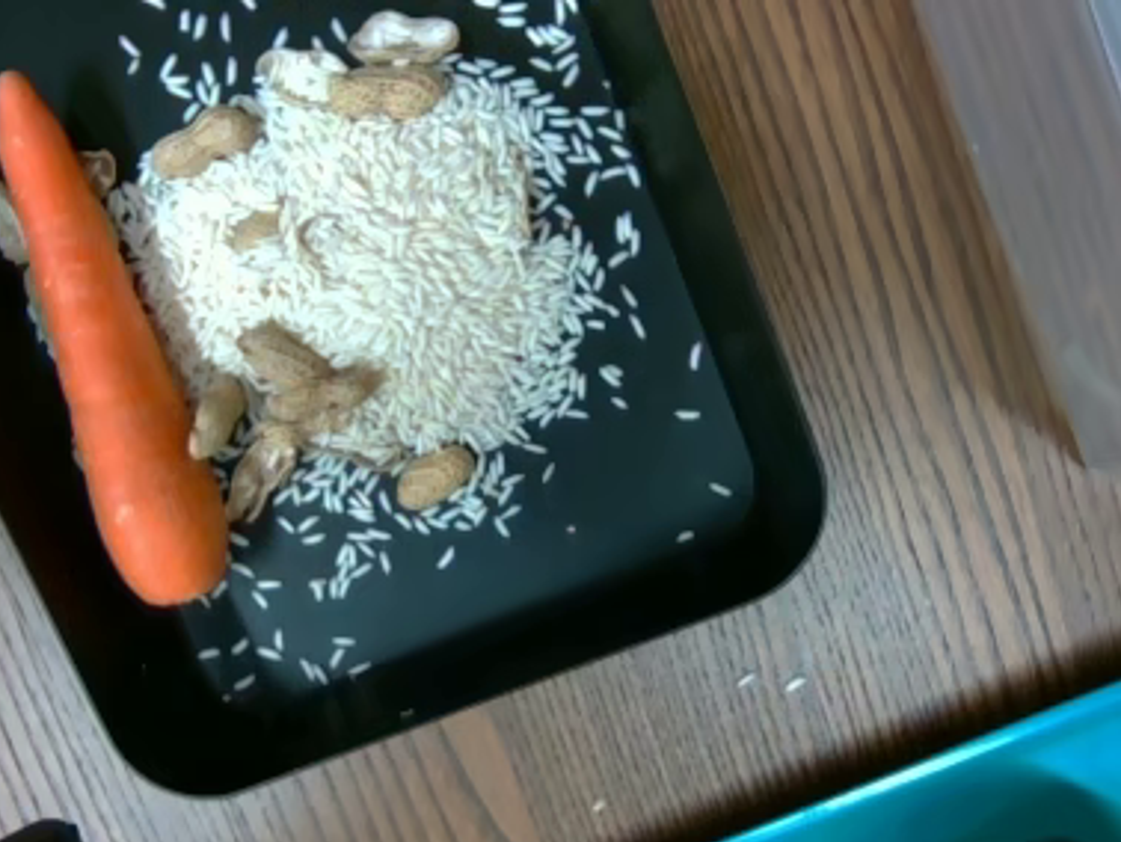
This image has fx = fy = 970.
### Could a parallel gripper set to 10 mm close around the carrot?
Nope

### Please, the length of the carrot in millimeters?
134 mm

